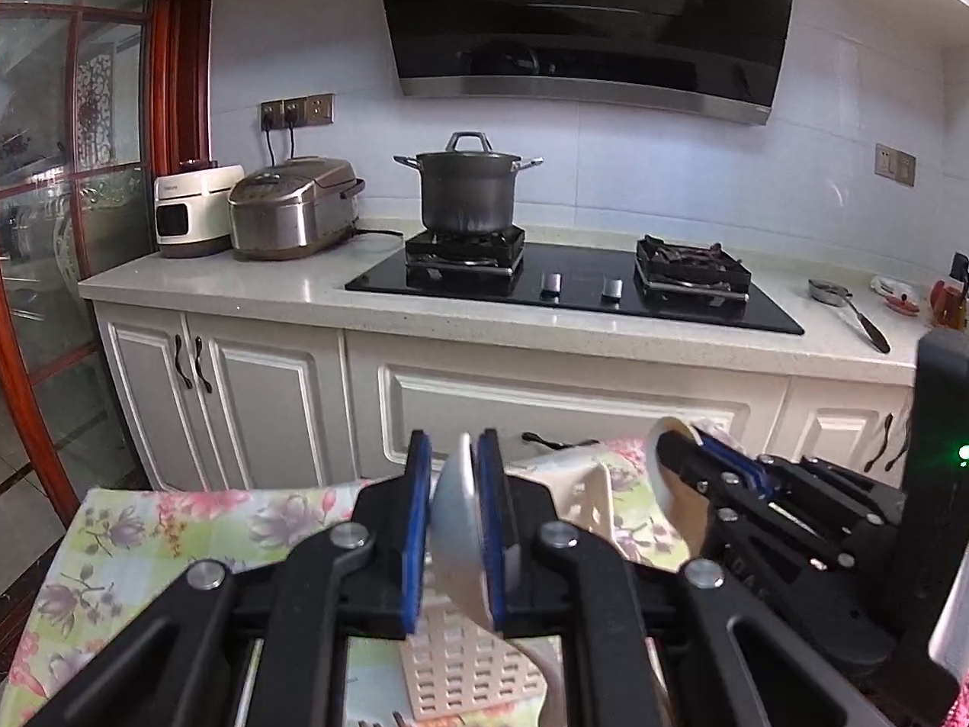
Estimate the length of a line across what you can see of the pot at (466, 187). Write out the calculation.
Actual span ~ 25.5 cm
Edges: (421, 203), (540, 158)
Span in pixels = sqrt((540 - 421)**2 + (203 - 158)**2) = 127 px
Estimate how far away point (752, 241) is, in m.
1.06
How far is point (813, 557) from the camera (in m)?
0.11
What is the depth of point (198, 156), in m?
1.31
